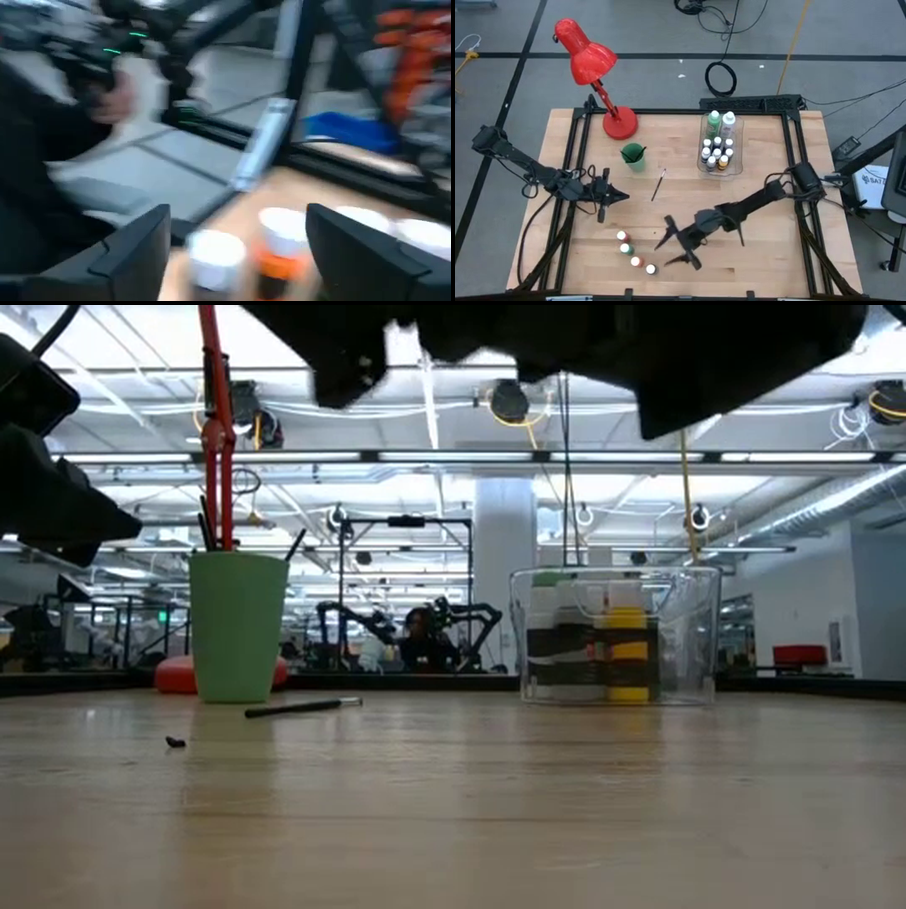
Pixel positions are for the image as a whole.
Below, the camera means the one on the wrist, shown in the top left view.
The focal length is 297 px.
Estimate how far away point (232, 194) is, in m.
0.40
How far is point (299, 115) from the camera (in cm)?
43.8
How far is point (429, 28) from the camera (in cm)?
170.1
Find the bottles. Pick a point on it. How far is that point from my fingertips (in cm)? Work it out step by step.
Where the fingertips would meet: at (237, 216), depth ≈ 10.9 cm
Bottles: at (215, 262), depth ≈ 16.3 cm
Forward = object depth - fingertip depth = 16.3 - 10.9 = 5.4 cm
Right of the fingertips ≈ -0.6 cm
Down from the fingertips ≈ 3.4 cm
Total distance = √(forward² + right² + down²) = √(5.4² + (-0.6)² + 3.4²) = 6.4 cm
